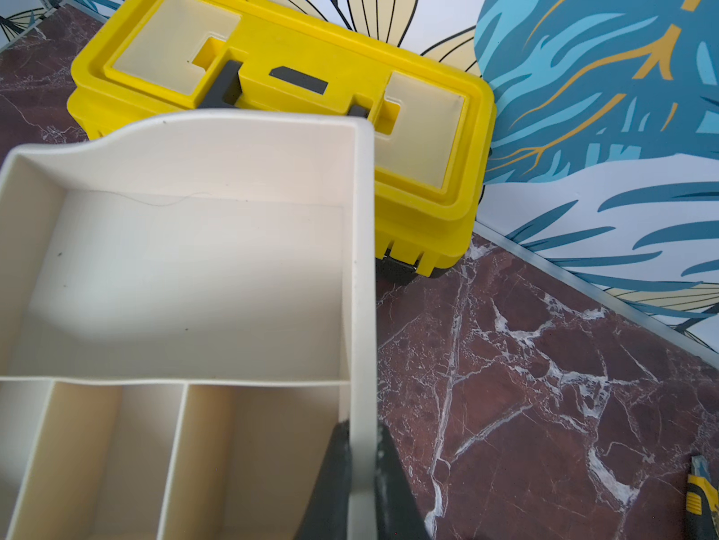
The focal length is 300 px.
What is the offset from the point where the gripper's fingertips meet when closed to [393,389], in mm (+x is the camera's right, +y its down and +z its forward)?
(40, 84, 270)

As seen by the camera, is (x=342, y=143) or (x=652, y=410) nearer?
(x=342, y=143)

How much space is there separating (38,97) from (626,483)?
35.80 inches

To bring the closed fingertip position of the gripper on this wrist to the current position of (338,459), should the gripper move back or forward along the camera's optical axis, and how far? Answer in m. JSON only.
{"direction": "back", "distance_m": 0.019}

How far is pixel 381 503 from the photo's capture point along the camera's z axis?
0.214 feet

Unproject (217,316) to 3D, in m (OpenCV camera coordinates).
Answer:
(-0.069, 0.020, 0.146)

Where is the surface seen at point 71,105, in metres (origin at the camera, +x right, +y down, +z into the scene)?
(-0.240, -0.128, 0.248)

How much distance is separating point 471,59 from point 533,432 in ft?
1.291

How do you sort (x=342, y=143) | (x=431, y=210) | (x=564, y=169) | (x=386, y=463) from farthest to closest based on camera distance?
(x=564, y=169) → (x=431, y=210) → (x=342, y=143) → (x=386, y=463)

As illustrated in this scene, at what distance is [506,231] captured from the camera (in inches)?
17.91

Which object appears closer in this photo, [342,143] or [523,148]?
[342,143]

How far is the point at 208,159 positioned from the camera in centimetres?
14.1

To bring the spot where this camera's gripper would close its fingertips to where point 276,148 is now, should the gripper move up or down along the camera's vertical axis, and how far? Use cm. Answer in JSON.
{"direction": "up", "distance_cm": 10.0}

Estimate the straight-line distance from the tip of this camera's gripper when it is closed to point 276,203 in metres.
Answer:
0.115

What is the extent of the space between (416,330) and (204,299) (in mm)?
289

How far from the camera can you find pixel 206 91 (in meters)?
0.248

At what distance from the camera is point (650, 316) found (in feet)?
1.473

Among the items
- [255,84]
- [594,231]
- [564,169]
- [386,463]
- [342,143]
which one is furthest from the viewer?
[594,231]

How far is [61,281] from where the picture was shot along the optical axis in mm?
146

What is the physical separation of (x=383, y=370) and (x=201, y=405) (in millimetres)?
280

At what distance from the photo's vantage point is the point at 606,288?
449 millimetres

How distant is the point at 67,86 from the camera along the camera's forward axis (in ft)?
1.441

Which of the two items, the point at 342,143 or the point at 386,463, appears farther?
the point at 342,143

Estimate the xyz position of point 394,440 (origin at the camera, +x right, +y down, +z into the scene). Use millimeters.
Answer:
(40, 181, 350)

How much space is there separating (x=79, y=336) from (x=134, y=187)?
0.072 metres

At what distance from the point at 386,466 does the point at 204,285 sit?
0.118 meters

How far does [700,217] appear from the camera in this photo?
1.001 ft
